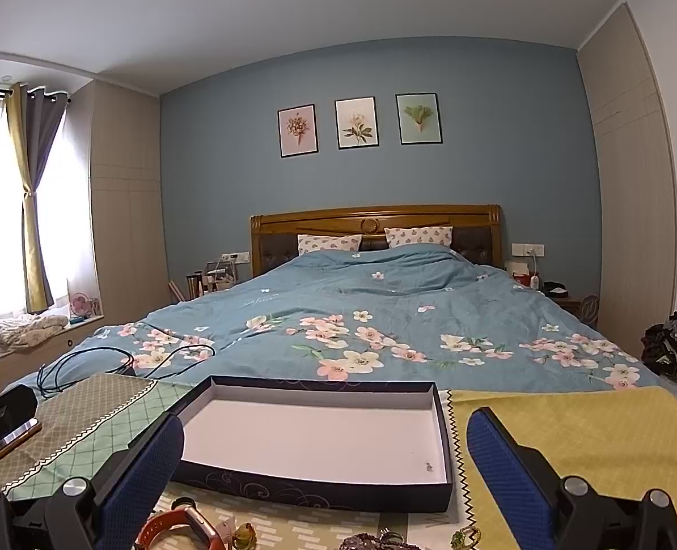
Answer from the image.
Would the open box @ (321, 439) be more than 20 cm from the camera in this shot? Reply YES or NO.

YES

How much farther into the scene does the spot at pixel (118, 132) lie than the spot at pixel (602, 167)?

34 cm

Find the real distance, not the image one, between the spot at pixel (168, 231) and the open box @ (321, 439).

303 cm

